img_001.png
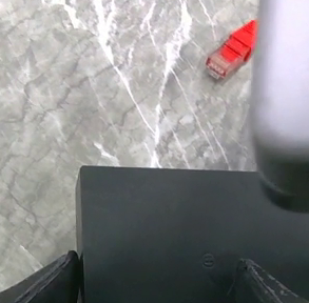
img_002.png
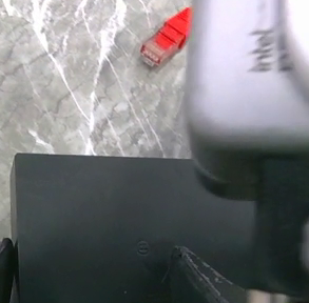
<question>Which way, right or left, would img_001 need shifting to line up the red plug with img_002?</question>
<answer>Left</answer>
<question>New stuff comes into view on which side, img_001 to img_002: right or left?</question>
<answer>Right</answer>
